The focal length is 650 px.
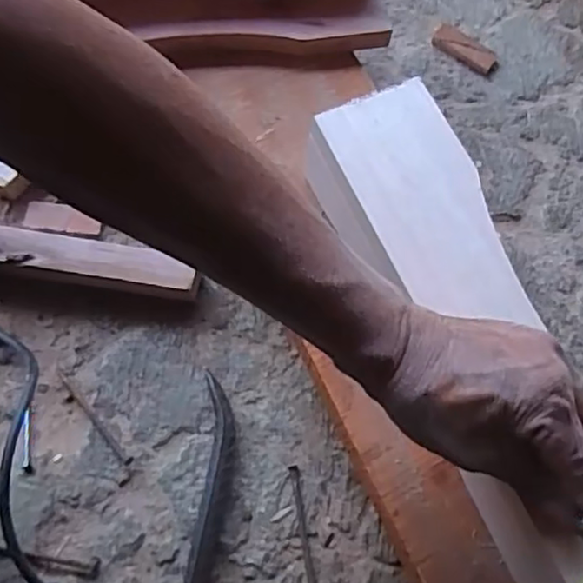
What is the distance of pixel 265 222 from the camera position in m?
0.281

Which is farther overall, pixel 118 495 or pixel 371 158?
pixel 118 495

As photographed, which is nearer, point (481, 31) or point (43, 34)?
point (43, 34)

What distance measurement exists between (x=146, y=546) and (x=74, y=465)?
0.261 feet

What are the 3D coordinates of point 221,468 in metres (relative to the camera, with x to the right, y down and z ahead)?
(-0.049, 0.124, 0.489)

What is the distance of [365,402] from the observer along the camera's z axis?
0.456m

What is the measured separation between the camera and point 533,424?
0.306 metres

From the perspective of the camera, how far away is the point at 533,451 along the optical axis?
314 millimetres

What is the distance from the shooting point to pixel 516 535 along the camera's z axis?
434mm

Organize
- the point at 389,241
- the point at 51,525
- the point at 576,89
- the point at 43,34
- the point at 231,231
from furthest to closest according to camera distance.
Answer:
the point at 576,89 → the point at 51,525 → the point at 389,241 → the point at 231,231 → the point at 43,34

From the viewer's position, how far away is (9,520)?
49.3 centimetres

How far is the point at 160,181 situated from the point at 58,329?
322 millimetres

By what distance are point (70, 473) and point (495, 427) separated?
330 millimetres

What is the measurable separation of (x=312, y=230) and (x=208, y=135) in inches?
2.63

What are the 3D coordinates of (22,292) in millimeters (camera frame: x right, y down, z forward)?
(-220, -1, 553)

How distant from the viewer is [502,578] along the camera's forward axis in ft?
1.404

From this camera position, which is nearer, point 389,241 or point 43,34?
point 43,34

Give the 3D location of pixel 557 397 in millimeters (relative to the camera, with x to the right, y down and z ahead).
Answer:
(123, 48, 303)

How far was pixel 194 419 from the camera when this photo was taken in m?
0.517

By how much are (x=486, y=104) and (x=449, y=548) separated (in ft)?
1.296

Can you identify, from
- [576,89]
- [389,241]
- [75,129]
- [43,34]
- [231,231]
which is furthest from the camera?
[576,89]

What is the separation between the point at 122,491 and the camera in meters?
0.504

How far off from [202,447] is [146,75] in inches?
13.03
